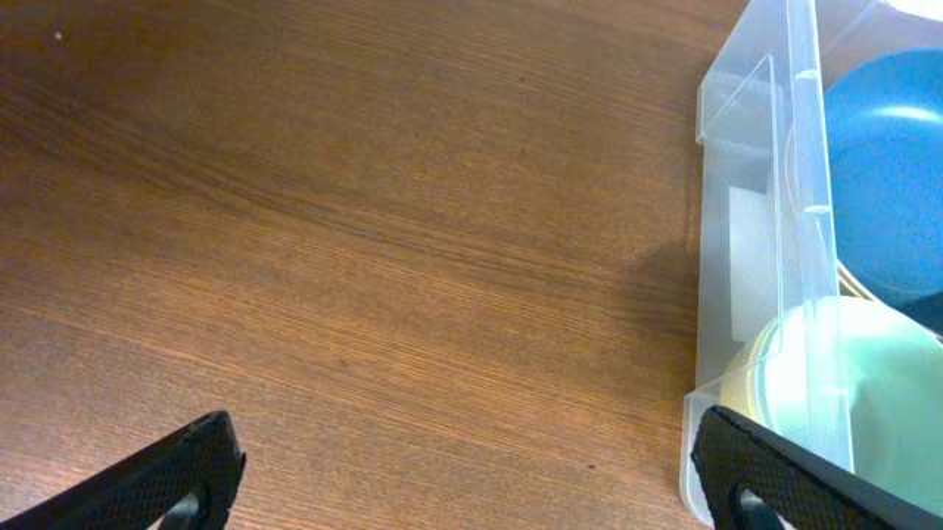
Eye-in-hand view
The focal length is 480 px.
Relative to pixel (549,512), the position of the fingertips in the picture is higher.
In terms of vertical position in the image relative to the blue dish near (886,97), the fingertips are further down.
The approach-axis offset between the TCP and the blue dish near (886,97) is 28.9 cm.
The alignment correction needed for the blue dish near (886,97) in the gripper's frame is 29.6 cm right and 3.1 cm up.
